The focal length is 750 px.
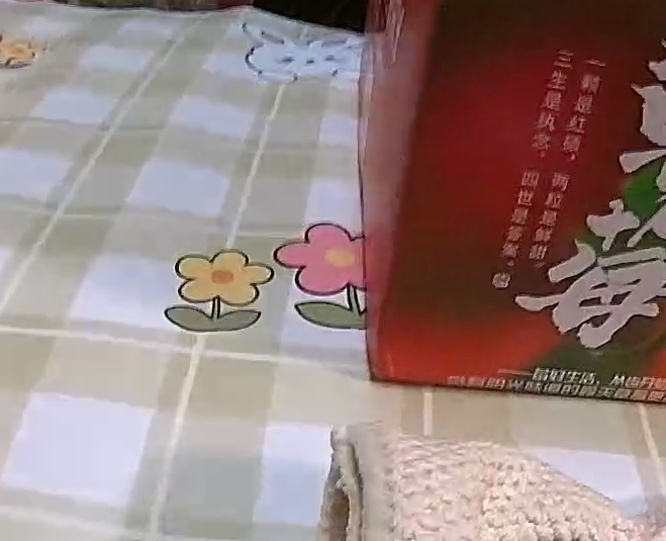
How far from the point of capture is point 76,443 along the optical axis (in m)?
0.18

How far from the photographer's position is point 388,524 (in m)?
0.12

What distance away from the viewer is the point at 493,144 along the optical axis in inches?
6.38

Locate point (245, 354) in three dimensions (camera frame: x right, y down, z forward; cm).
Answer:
(-2.5, 2.3, 21.4)

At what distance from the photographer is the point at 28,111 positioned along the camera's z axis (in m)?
0.33

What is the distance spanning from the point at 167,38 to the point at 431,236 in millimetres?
290

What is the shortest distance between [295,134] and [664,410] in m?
0.19

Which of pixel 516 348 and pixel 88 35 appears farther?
pixel 88 35

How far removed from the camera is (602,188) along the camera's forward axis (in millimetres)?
167

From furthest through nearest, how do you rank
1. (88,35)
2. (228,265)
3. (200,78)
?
(88,35)
(200,78)
(228,265)

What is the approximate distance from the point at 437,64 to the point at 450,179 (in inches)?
1.11

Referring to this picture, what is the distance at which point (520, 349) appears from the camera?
0.20 meters

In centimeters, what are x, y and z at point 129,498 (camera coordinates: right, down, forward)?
(-5.0, 5.3, 17.1)

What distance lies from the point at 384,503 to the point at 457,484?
0.61 inches

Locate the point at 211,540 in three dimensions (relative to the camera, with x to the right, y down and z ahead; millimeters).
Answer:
(-29, 61, 164)

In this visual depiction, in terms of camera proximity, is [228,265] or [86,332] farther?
[228,265]

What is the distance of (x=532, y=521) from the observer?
133 mm

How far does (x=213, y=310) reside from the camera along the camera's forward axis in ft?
0.75

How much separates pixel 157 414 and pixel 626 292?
126 millimetres

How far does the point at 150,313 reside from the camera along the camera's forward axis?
224 mm

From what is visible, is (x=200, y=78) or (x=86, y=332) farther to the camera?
(x=200, y=78)

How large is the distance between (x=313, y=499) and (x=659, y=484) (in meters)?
0.10

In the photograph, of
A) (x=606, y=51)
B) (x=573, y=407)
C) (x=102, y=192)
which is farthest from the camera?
(x=102, y=192)
